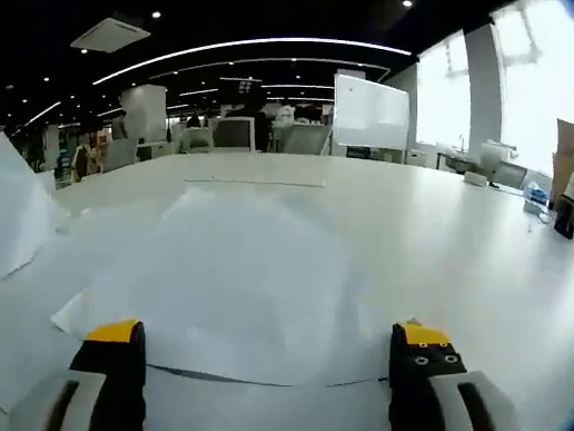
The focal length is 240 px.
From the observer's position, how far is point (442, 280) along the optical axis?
0.539 ft

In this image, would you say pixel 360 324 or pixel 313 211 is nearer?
pixel 360 324

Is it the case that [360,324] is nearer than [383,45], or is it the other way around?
[360,324]

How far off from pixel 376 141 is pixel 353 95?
460 millimetres

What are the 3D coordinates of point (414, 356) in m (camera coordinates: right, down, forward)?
(0.051, 0.054, 0.069)

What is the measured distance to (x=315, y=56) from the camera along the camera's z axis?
14.362ft

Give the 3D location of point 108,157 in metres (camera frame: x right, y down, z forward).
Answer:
(-1.891, -0.643, 1.919)

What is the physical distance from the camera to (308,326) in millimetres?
122

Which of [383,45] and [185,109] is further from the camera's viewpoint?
[185,109]

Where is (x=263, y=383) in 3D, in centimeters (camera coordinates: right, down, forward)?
(-0.9, 7.4, 8.4)

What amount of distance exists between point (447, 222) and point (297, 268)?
27.1 centimetres

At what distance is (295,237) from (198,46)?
189.50 inches

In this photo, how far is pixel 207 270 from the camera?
0.17 m

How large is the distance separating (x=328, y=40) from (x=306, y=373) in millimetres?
4527

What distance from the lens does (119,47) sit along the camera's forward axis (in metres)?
2.16

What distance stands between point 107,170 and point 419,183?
2.63 metres

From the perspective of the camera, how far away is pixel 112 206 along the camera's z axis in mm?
317

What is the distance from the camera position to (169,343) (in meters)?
0.10

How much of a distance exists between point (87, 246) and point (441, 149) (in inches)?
126.81

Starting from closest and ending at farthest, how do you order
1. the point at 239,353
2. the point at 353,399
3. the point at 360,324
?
1. the point at 353,399
2. the point at 239,353
3. the point at 360,324

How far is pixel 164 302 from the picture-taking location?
0.427 feet

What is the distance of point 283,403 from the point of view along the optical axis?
0.242ft

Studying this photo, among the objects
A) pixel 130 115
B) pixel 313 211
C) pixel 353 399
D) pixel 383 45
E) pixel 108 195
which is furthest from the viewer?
pixel 130 115
